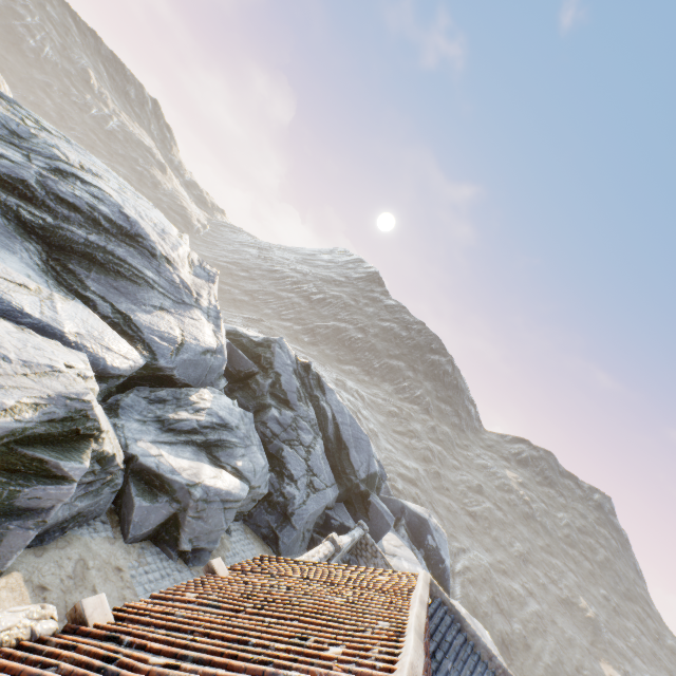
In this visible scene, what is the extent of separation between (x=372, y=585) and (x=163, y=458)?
7988 millimetres

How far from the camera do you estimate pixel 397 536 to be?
25.1m

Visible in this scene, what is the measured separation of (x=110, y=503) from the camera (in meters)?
10.1

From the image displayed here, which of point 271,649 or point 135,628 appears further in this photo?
point 135,628

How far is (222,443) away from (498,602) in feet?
153

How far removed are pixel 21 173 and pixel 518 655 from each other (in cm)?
5681

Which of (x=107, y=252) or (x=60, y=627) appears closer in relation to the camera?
(x=60, y=627)

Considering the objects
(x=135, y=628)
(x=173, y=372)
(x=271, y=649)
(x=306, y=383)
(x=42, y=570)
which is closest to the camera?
(x=271, y=649)

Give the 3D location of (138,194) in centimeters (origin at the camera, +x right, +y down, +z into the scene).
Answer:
(-1146, -824, 1945)

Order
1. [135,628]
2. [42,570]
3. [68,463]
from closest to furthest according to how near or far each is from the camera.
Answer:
[135,628] < [68,463] < [42,570]

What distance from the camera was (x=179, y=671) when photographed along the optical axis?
11.7ft

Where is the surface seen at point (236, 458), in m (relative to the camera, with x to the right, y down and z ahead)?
(-4.27, 5.07, 14.16)

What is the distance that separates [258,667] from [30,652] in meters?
2.57

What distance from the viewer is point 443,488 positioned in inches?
2394

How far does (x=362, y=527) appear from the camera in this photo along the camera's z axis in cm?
1905

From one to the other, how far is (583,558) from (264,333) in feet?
287

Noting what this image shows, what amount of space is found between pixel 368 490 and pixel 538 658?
37.7 metres

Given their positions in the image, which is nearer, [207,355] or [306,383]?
[207,355]

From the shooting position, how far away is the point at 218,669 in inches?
144

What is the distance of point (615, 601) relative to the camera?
229ft

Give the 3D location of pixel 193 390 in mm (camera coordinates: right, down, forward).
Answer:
(-6588, 2389, 15445)

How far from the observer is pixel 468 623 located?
7520mm

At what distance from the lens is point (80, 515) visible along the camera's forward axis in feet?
29.9
